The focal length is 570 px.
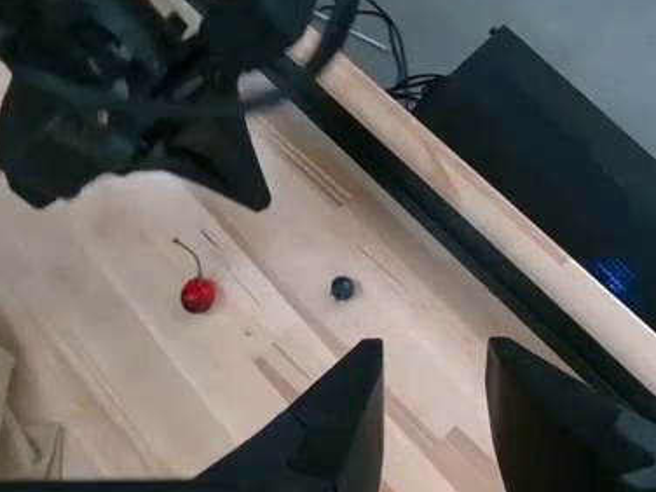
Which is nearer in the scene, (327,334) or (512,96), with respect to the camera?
(327,334)

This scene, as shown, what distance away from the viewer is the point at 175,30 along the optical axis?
287 millimetres

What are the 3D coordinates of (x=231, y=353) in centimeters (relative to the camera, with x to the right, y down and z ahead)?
(-6.3, 7.1, 38.0)

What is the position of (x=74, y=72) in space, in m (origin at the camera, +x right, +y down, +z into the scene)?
(-0.107, -0.074, 0.254)

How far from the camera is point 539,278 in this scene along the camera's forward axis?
314 mm

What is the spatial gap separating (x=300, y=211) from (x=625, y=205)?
0.443 m

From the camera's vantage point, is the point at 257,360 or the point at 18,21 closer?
the point at 18,21

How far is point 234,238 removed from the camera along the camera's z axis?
39.4cm

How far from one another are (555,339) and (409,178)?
0.428 feet

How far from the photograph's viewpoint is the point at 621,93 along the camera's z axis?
1.139 metres

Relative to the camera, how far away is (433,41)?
1.319 meters

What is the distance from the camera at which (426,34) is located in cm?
132.9

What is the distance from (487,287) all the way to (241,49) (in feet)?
0.608

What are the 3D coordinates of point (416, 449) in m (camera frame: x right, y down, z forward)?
(0.052, 0.120, 0.325)

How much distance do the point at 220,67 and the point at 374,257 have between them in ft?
0.491

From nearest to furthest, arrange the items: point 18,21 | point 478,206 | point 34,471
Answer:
point 18,21 < point 478,206 < point 34,471

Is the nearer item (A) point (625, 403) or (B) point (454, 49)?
(A) point (625, 403)

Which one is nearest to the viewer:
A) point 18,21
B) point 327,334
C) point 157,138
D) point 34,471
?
point 18,21

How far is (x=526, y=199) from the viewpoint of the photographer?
674 millimetres

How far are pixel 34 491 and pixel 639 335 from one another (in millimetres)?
317

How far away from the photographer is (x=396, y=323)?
0.342 metres

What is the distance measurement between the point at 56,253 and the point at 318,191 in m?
0.214

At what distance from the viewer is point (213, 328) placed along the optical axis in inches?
15.28
